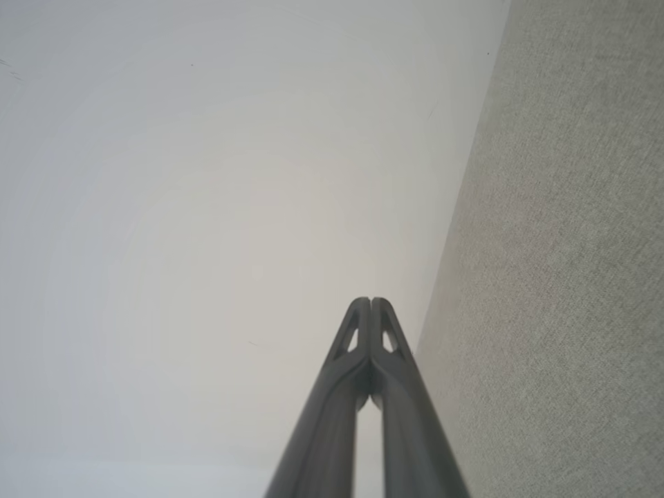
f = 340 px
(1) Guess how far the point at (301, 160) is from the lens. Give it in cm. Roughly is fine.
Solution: The point at (301, 160) is at a depth of 52 cm.
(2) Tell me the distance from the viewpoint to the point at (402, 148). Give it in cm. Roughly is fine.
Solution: The distance between the lens and the point at (402, 148) is 51 cm.
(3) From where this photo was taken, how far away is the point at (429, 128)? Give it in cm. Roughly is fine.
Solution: The camera sees the point at (429, 128) at a depth of 50 cm.
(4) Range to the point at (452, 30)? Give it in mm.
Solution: From the viewpoint of this photo, the point at (452, 30) is 452 mm away.
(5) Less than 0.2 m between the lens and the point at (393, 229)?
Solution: no
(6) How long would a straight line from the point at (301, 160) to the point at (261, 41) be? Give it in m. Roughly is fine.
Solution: distance from the point at (301, 160) to the point at (261, 41) is roughly 0.16 m
